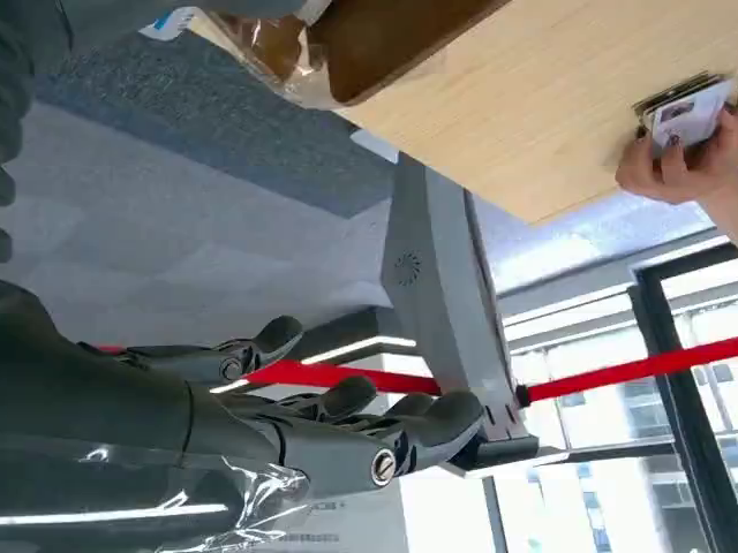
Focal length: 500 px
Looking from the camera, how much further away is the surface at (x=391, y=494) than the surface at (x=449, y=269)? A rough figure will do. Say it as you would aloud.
one hundred seventy-nine centimetres
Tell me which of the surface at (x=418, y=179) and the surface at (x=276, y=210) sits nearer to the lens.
the surface at (x=418, y=179)
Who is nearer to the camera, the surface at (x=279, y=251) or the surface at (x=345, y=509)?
the surface at (x=279, y=251)
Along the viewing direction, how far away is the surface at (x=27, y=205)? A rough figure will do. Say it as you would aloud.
one hundred seventy-eight centimetres
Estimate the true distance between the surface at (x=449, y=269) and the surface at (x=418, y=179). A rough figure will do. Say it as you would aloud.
twenty-seven centimetres
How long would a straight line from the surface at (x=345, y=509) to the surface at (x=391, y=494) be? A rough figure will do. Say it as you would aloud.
thirty-four centimetres
